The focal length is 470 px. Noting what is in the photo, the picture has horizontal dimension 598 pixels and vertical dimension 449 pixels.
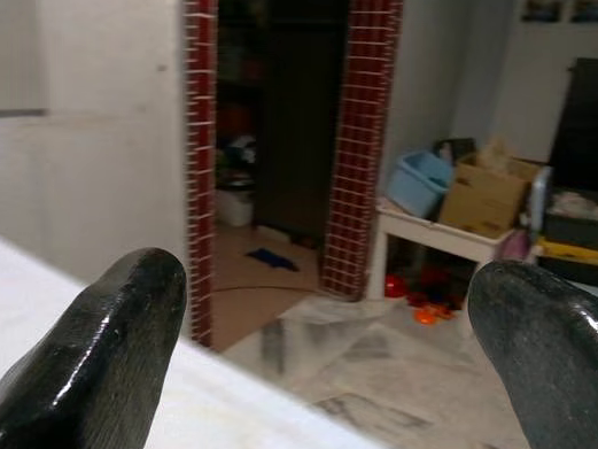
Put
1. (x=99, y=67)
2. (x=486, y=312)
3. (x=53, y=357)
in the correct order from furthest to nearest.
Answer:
(x=99, y=67) → (x=486, y=312) → (x=53, y=357)

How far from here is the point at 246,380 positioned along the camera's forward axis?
31.3cm

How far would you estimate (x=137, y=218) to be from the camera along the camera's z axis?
2.932 ft

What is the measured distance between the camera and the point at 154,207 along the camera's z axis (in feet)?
3.03

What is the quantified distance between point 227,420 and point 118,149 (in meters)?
0.67

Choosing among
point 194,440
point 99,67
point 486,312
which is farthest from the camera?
point 99,67

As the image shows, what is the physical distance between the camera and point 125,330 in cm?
6.8

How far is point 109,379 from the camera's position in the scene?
62 mm

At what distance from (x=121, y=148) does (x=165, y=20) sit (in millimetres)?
250

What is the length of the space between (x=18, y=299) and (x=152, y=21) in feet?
2.00

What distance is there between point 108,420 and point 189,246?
3.138 feet

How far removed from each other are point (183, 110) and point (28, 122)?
0.28 m

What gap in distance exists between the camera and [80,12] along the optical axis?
0.75 meters

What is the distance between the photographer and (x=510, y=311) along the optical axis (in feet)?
0.28

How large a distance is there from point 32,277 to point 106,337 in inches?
17.55

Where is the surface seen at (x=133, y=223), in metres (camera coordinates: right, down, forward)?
(-0.317, -0.002, 0.889)

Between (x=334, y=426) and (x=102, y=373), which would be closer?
(x=102, y=373)

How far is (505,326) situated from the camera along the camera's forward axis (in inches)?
3.44

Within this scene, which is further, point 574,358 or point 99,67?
point 99,67

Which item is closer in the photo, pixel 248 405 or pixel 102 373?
pixel 102 373

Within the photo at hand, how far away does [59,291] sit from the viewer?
0.42 m

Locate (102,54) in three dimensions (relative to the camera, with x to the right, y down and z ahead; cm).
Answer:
(-32.9, -28.4, 78.1)

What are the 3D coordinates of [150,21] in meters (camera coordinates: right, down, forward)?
(-0.265, -0.362, 0.835)
